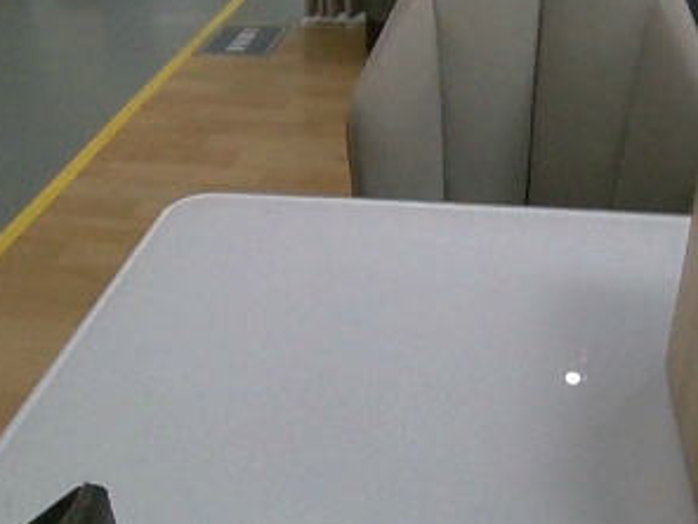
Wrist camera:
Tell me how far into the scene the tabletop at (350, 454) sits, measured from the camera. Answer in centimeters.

64.7 cm, roughly.

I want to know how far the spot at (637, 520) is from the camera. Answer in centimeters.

Around 57.4 cm.

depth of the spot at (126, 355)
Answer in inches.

30.0 in or so.

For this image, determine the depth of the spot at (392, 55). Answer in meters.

Around 1.007 m.

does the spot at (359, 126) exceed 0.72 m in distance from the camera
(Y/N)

Y

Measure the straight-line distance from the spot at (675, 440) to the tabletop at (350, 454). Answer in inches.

Best guess: 9.0 in.

